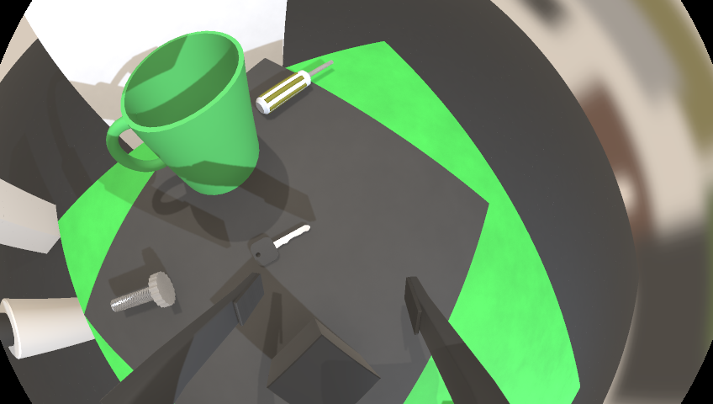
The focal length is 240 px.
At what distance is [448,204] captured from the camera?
24.6 centimetres

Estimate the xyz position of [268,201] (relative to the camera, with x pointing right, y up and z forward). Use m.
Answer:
(-0.076, 0.000, 0.197)

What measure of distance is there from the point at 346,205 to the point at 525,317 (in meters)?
0.286

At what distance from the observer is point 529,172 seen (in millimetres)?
1330

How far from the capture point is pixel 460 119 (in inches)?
49.03

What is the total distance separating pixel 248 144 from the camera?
0.163m

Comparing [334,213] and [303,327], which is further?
[334,213]

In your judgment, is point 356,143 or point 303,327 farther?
point 356,143

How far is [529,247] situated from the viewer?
10.61 inches

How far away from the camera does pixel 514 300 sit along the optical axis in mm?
240

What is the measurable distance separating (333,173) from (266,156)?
0.065 meters

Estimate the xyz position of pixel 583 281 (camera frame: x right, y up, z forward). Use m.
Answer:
(1.964, -0.686, 1.297)

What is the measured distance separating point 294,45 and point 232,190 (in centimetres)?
125.6

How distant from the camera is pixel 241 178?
0.187 meters

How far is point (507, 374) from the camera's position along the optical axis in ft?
0.693

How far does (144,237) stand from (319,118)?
0.211 metres

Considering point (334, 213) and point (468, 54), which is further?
point (468, 54)
